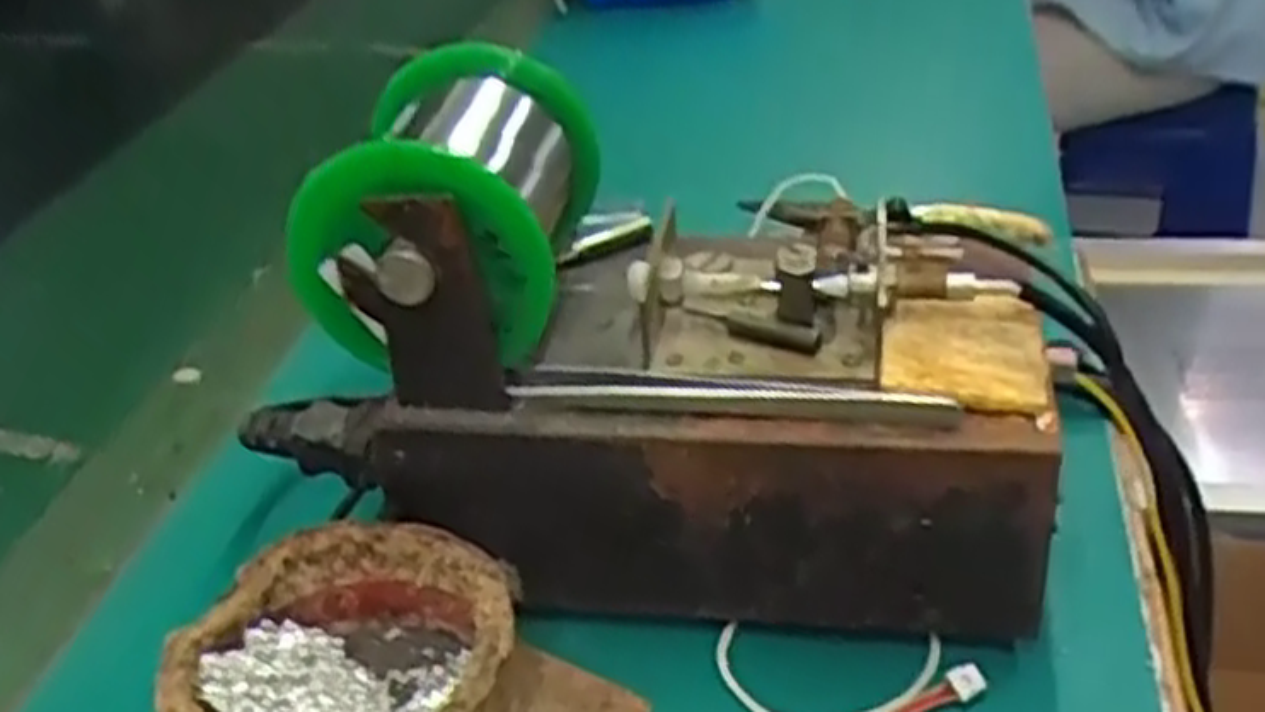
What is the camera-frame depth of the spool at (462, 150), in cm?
35.4
